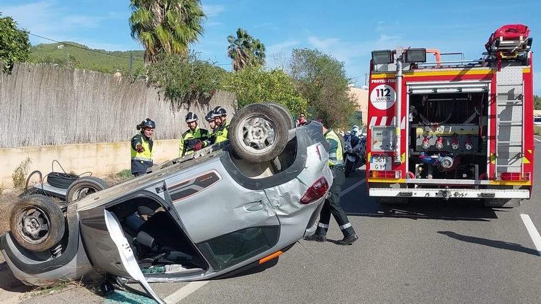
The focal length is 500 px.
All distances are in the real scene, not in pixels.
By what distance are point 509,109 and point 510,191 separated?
1333mm

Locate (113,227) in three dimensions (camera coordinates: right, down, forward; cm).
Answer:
(-144, 69, 461)

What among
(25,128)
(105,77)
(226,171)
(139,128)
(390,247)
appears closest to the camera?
(226,171)

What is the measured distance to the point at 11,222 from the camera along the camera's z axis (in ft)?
15.9

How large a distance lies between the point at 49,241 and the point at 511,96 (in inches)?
275

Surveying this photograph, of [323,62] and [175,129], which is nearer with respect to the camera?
[175,129]

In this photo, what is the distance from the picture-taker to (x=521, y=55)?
7965 mm

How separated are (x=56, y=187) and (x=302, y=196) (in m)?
5.29

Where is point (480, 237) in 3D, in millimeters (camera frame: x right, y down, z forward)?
(3058, 1254, 7316)

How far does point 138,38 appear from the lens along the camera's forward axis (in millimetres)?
18859

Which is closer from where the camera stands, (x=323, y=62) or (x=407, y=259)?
(x=407, y=259)

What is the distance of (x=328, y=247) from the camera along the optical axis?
6836mm

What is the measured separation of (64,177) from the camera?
856 cm

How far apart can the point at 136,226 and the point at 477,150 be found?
638 cm

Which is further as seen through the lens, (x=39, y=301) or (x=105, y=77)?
(x=105, y=77)

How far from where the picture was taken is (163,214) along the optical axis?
582 centimetres

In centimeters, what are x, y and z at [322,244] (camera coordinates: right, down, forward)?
(72, 129, 700)

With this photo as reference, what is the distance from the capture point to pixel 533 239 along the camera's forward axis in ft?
23.6

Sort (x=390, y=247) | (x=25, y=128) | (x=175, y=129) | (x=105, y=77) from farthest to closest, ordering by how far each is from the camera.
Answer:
1. (x=175, y=129)
2. (x=105, y=77)
3. (x=25, y=128)
4. (x=390, y=247)

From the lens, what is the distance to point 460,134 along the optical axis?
30.2 feet

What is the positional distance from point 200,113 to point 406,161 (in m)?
9.91

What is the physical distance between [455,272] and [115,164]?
9.51 metres

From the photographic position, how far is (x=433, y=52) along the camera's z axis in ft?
29.6
